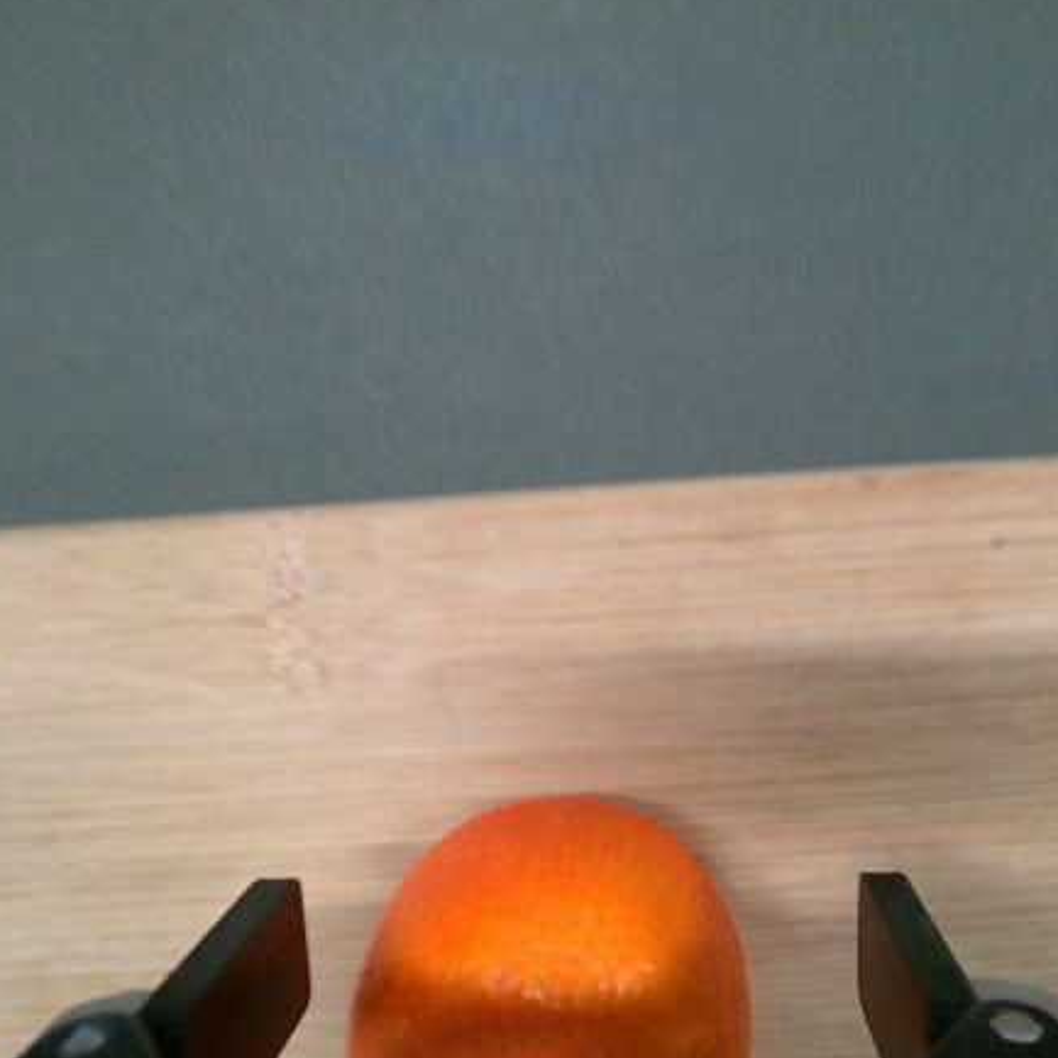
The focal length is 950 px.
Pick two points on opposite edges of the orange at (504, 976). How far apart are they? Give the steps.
True size ≈ 6.0 cm
Endpoints: (362, 976), (744, 976)
Size in the image = 744 − 362 = 382 px
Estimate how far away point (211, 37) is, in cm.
17.9
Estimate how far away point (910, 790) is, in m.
0.18
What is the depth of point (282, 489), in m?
0.19
